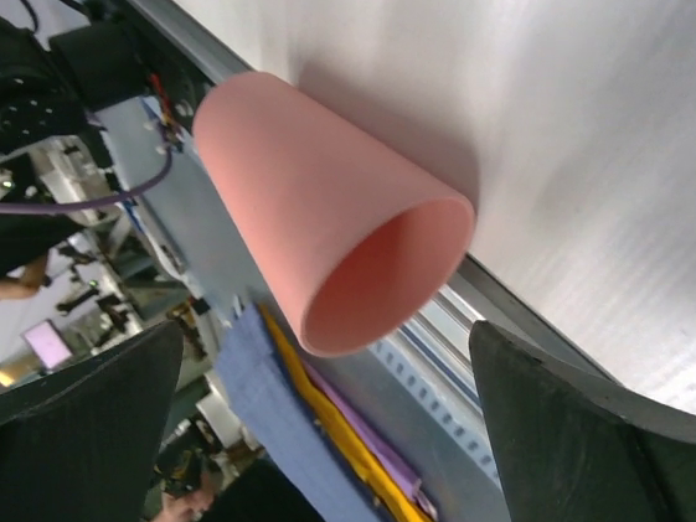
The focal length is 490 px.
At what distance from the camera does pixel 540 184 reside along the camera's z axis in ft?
0.55

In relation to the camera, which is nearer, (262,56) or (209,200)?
(262,56)

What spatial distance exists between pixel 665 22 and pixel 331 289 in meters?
0.16

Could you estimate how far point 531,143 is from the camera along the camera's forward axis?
161mm

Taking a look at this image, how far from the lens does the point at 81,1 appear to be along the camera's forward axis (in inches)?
18.89

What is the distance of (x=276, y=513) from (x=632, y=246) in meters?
0.84

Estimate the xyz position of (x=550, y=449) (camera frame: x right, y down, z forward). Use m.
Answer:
(0.040, 0.037, 0.097)

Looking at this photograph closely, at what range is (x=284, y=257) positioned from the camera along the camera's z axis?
0.575 ft

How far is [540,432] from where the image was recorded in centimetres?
10.1

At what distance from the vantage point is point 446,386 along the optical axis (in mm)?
305

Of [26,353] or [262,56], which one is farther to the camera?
[26,353]

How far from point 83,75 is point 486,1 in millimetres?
329

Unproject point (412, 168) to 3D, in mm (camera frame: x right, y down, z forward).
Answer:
(24, -35, 184)

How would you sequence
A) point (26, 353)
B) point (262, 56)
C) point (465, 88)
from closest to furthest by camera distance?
point (465, 88) < point (262, 56) < point (26, 353)

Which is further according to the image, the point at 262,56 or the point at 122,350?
the point at 262,56

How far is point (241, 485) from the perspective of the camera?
883 mm

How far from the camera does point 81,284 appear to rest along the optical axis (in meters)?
3.29

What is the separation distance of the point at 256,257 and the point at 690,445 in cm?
16.3

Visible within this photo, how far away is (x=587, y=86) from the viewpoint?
0.446 feet

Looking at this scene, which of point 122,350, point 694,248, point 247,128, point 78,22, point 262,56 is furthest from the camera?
point 78,22

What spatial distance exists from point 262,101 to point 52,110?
0.22 m

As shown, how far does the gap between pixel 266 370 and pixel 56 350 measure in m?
3.42

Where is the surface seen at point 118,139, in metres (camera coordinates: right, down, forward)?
(-0.340, -0.180, 0.708)
